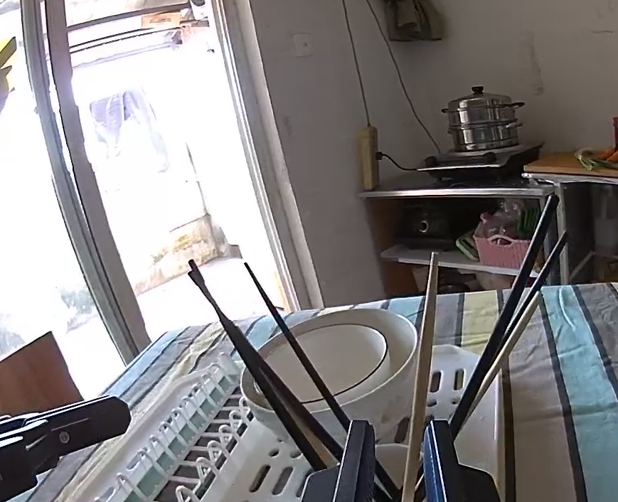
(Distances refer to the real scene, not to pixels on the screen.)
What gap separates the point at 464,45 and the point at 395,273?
3.276 feet

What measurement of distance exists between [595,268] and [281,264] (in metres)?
1.13

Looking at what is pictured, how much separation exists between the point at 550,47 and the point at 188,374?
1567 millimetres

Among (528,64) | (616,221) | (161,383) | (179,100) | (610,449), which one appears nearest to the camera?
(610,449)

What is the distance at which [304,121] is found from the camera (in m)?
1.47

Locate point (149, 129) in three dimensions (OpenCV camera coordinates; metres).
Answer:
(-1.162, -0.891, 2.933)

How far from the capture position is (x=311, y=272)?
1577mm

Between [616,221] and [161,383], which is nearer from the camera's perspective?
[161,383]

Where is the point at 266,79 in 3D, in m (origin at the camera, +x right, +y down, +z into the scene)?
(-0.160, -0.574, 1.386)

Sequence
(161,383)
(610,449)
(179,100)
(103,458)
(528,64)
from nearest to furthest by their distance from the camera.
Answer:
(610,449)
(103,458)
(161,383)
(528,64)
(179,100)

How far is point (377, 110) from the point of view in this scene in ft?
5.36

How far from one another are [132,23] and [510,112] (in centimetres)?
274.4

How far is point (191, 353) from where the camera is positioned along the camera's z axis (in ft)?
2.08

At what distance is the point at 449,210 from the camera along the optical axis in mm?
1532

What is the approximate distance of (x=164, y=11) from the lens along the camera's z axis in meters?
2.83

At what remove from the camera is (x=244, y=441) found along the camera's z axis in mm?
376

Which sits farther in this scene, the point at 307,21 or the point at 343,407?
the point at 307,21

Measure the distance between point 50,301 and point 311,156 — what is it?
974 millimetres

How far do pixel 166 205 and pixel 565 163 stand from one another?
9.281 feet

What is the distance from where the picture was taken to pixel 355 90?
5.151 feet

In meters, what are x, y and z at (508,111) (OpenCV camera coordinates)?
(0.636, -0.491, 1.305)

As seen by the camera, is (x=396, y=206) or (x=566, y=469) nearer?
(x=566, y=469)

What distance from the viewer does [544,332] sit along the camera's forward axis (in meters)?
0.42
